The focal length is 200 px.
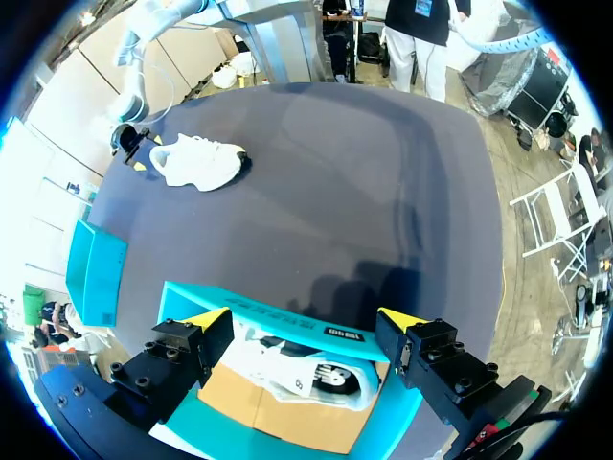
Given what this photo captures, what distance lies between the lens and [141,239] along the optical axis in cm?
46.0

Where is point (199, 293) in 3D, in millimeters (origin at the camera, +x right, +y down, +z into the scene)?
(-149, 84, 251)

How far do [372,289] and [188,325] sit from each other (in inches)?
12.18

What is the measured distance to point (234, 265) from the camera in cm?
38.2

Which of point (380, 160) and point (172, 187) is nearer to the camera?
point (380, 160)

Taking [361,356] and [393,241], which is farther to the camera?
[393,241]

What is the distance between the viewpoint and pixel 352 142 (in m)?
0.417

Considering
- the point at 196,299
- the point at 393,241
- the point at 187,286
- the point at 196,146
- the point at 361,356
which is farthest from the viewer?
the point at 196,146

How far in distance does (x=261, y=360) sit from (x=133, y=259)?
516 millimetres

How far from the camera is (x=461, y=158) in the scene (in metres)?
0.361

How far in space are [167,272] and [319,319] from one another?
37.7 cm

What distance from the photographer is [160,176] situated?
51.7cm

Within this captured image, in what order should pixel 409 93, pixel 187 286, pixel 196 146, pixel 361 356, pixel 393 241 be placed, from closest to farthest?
pixel 361 356
pixel 187 286
pixel 393 241
pixel 196 146
pixel 409 93

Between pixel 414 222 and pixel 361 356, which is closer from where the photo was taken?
pixel 361 356

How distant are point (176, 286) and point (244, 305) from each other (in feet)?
0.349

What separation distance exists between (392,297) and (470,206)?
0.270m

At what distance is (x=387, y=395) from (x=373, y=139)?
0.517 m

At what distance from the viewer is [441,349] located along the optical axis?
60 mm

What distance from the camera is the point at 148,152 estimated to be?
1.358 feet

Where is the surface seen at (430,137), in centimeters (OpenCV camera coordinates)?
(31.1, -24.0, 39.0)

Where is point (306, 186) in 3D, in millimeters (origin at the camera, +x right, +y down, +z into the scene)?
(2, -98, 403)

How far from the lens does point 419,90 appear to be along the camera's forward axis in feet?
4.546

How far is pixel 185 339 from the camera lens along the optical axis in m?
0.058
